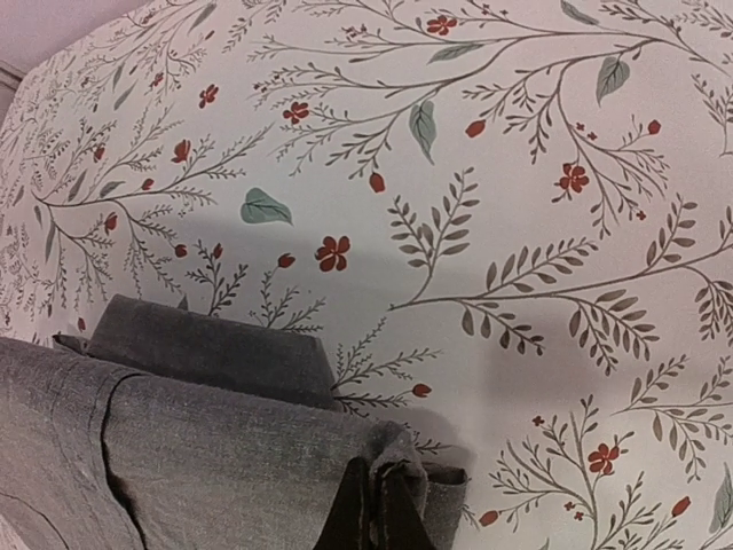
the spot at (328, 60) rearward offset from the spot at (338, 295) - 1.0 inches
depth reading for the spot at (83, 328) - 8.6 inches
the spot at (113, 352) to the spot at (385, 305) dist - 6.2 inches
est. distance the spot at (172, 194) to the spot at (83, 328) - 4.7 inches
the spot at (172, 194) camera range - 8.2 inches
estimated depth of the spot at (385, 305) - 6.2 inches
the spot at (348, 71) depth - 7.3 inches
